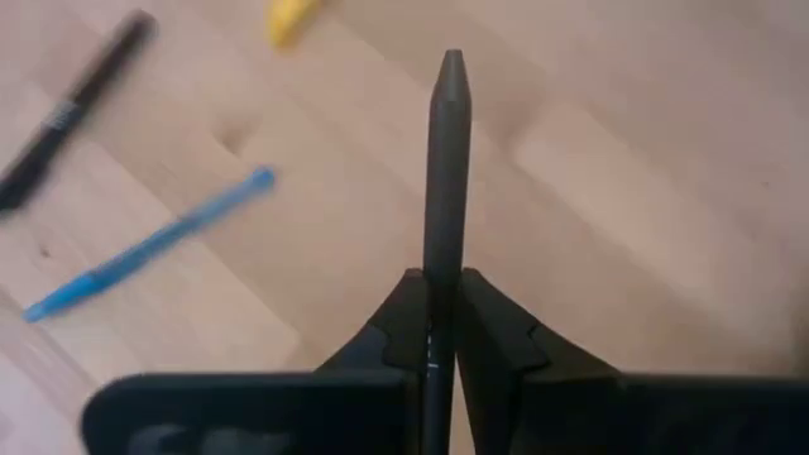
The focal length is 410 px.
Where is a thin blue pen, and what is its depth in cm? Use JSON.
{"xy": [96, 279], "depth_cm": 22.8}
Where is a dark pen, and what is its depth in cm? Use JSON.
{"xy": [23, 176], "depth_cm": 24.1}
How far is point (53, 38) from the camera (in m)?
0.254
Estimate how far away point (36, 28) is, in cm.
25.7
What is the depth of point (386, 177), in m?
0.218
